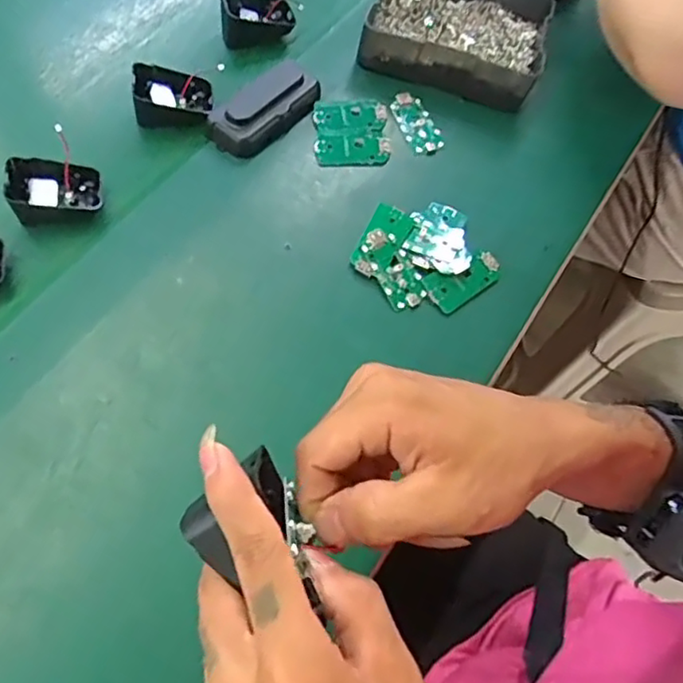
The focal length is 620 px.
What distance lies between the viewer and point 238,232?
1.569 feet

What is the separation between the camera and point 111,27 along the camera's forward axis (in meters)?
0.566

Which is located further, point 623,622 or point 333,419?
point 623,622

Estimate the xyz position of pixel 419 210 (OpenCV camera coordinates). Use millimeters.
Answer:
(61, -109, 514)

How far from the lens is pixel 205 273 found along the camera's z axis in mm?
460

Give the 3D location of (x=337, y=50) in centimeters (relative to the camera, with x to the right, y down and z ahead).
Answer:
(-0.6, -27.9, 58.2)

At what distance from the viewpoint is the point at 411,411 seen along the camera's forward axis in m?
0.251

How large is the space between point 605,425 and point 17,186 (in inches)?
16.41

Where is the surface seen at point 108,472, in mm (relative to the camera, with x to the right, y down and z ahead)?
(-153, 84, 395)

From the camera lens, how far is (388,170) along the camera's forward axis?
52.9 centimetres

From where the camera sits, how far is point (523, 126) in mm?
581

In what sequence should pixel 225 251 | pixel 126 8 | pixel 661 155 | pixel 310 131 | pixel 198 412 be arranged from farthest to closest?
pixel 661 155 > pixel 126 8 > pixel 310 131 > pixel 225 251 > pixel 198 412

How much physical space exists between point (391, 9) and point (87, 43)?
0.293 meters

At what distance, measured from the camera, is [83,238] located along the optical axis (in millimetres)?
468

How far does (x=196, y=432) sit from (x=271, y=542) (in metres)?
0.214

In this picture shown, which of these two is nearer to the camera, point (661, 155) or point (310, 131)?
point (310, 131)

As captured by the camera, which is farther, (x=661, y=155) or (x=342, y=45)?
(x=661, y=155)

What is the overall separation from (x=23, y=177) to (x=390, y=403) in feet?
1.177

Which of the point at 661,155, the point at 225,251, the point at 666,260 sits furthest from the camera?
the point at 666,260

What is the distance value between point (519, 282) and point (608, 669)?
0.258m

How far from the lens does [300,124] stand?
528mm

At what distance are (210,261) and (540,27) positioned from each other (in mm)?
392

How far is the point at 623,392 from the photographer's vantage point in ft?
4.331
